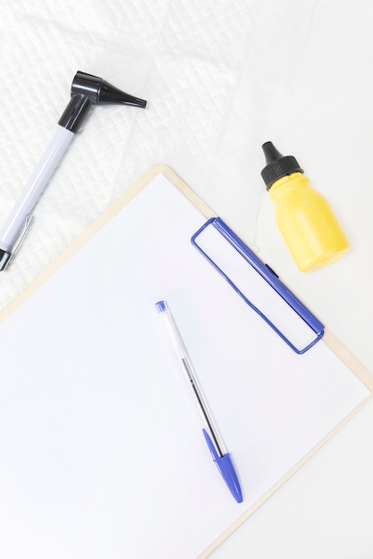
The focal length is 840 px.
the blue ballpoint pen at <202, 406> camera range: 58 cm.
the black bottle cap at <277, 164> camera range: 57 cm.
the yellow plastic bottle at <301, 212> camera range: 57 cm.
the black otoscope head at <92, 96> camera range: 59 cm.
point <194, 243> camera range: 59 cm.
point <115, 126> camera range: 61 cm.
